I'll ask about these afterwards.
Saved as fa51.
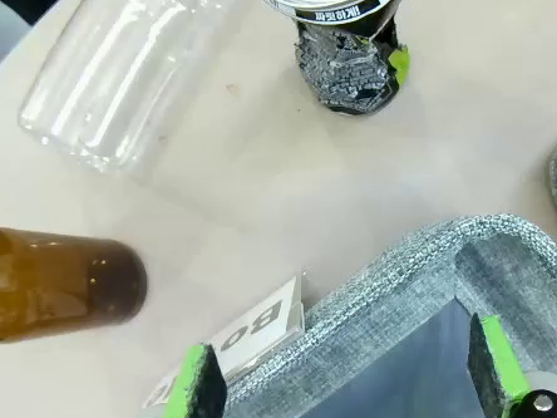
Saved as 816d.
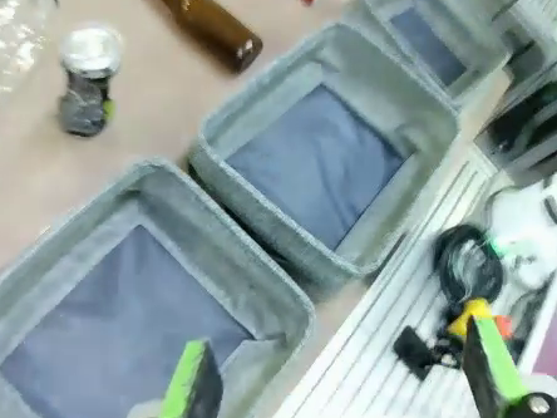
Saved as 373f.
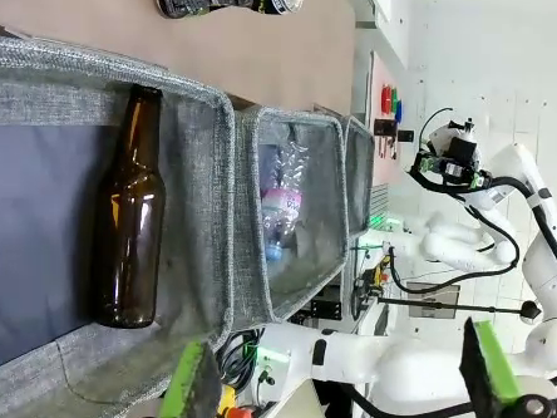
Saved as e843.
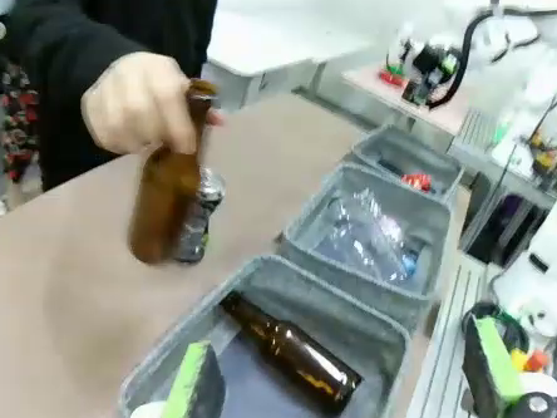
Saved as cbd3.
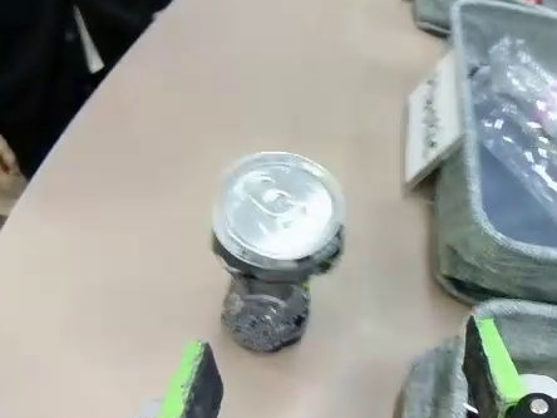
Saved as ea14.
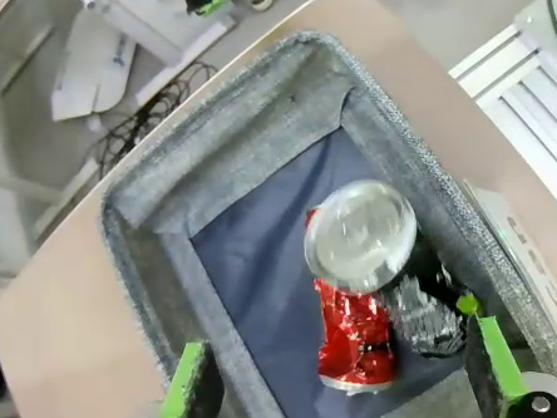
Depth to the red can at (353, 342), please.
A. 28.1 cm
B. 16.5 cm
A. 28.1 cm
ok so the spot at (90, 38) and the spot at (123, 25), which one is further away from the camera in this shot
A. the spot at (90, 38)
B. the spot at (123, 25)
A. the spot at (90, 38)
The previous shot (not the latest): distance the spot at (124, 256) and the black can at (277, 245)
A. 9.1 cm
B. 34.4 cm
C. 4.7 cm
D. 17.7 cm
D. 17.7 cm
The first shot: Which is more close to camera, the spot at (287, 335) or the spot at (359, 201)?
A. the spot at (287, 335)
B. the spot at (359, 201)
A. the spot at (287, 335)
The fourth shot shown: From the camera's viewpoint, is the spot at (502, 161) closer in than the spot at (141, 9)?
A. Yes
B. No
B. No
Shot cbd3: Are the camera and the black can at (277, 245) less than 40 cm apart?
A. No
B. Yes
B. Yes
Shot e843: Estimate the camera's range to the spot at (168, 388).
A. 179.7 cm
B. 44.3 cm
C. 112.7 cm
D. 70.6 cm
B. 44.3 cm
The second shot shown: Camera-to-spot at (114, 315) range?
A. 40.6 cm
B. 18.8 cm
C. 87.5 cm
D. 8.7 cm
A. 40.6 cm
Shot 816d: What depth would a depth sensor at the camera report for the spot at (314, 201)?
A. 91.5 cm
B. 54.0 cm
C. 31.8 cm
B. 54.0 cm
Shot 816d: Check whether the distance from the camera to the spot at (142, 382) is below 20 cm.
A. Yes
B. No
B. No
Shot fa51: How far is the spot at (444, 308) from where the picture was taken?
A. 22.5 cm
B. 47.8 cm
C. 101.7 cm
A. 22.5 cm
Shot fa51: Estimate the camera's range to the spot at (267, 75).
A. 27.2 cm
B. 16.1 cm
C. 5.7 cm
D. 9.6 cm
A. 27.2 cm
